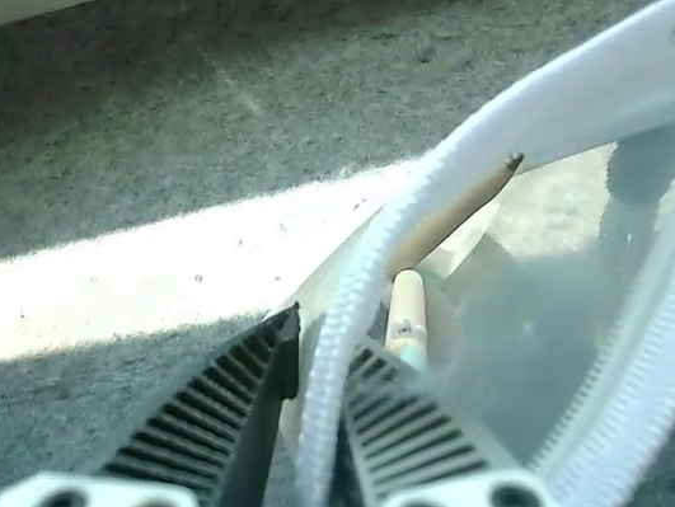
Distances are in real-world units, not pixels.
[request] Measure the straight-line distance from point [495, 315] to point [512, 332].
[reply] 1.0 cm
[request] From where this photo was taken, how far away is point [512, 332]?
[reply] 26.4 cm
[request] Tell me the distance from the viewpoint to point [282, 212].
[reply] 31.9 cm
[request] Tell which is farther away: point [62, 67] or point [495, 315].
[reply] point [62, 67]
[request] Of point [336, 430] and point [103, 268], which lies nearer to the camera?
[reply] point [336, 430]
